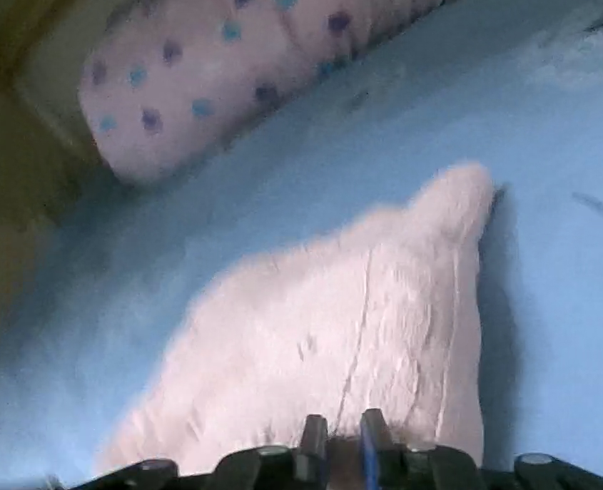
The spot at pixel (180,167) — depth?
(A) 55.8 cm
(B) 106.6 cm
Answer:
B
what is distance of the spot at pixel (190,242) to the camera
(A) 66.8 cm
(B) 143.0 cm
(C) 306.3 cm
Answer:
A
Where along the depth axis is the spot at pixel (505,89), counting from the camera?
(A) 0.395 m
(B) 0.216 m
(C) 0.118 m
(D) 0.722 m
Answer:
A
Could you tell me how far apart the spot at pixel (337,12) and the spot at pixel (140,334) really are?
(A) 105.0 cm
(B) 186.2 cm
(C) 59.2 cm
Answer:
C
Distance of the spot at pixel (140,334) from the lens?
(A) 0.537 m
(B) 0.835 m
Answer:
A
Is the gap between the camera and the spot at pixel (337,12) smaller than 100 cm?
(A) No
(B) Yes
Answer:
B
